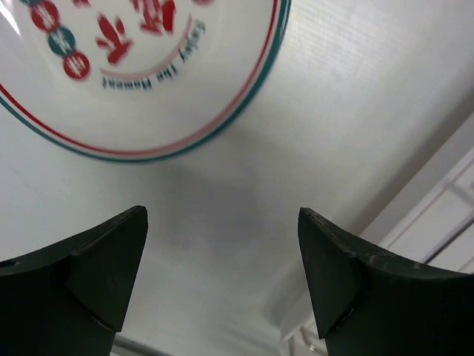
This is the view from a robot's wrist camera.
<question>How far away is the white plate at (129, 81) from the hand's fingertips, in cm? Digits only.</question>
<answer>11.1</answer>
